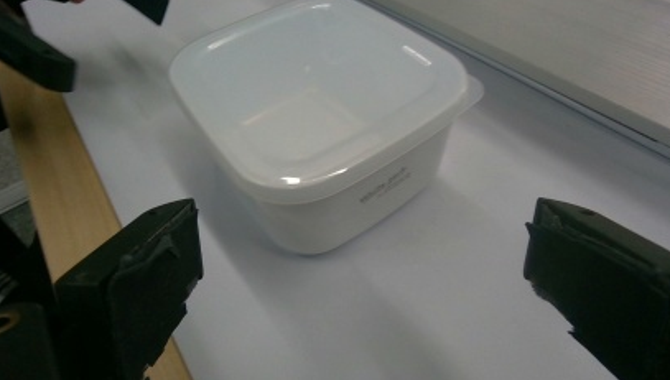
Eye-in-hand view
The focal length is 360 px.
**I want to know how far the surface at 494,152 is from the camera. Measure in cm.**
~21.3 cm

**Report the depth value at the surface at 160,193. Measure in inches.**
~8.4 in

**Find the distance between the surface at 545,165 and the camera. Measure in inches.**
~8.0 in

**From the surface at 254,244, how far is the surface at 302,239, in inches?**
~1.3 in

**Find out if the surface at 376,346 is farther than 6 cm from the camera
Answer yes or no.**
Yes

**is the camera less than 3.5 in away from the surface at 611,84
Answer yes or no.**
No

